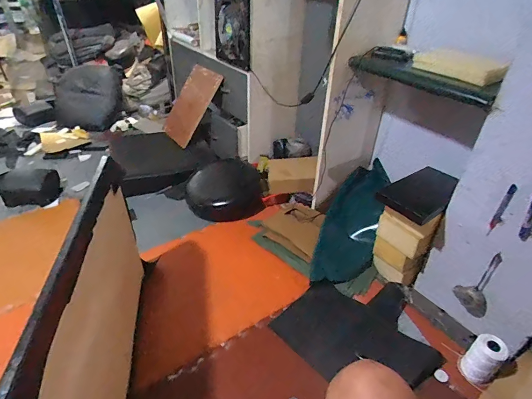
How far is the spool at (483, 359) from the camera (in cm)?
89.4
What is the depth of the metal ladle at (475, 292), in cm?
95.3
